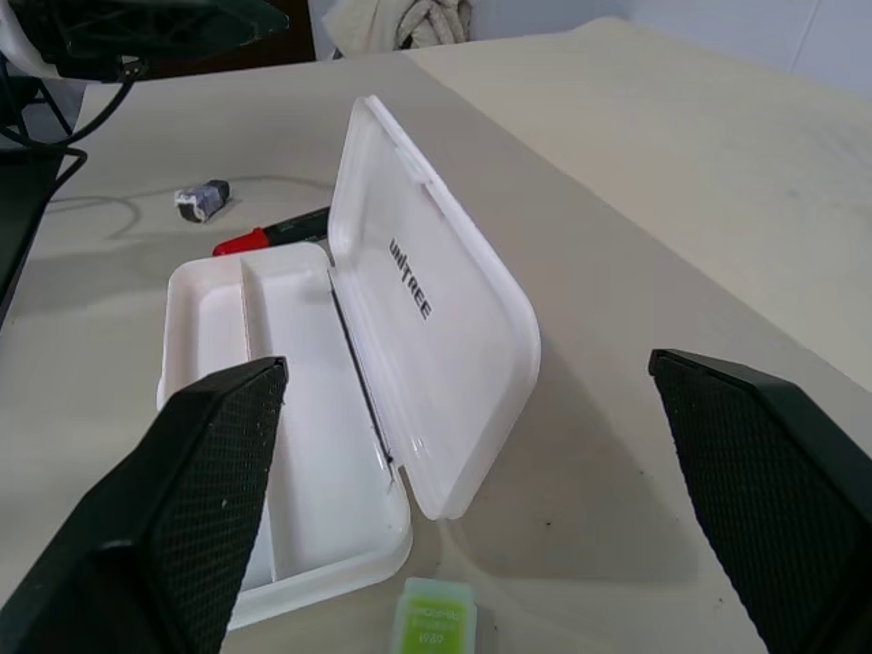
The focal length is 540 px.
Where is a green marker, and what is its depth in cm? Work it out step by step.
Position in the image: (433, 620)
Opposite edges: (395, 615), (476, 620)
Size in pixels = √((476 - 395)² + (620 - 615)²) = 81 px
Actual size ≈ 2.6 cm
Depth = focal length · actual size / size in pixels = 540 · 2.6 / 81 = 17.3 cm
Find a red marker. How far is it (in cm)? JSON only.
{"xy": [309, 225], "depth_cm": 34.4}
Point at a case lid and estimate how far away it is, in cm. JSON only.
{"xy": [443, 330], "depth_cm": 18.3}
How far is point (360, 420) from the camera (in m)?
0.24
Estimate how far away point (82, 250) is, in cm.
34.2
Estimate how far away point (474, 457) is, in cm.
16.0
